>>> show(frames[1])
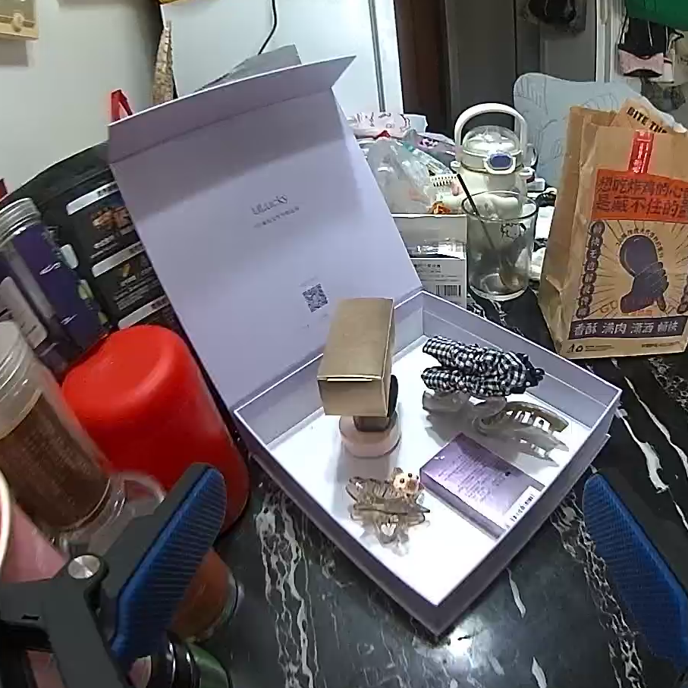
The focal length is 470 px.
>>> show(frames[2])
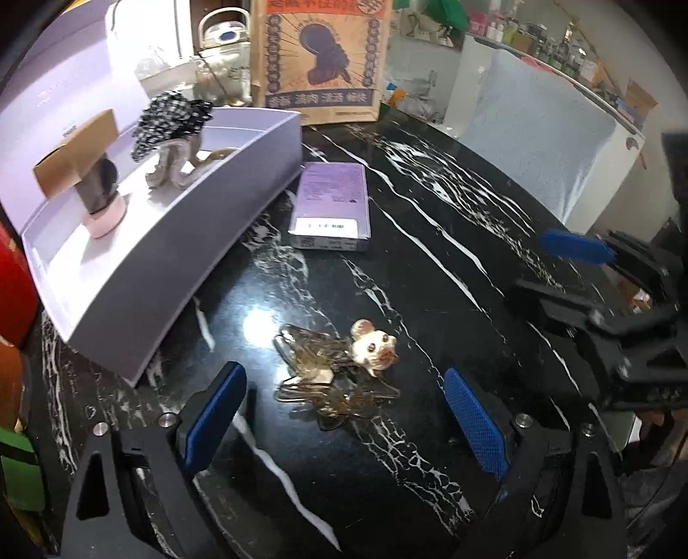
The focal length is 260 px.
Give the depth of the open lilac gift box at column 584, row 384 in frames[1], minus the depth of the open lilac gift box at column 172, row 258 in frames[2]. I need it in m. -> 0.243
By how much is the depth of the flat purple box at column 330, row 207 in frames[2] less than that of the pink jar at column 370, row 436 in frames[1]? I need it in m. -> 0.195
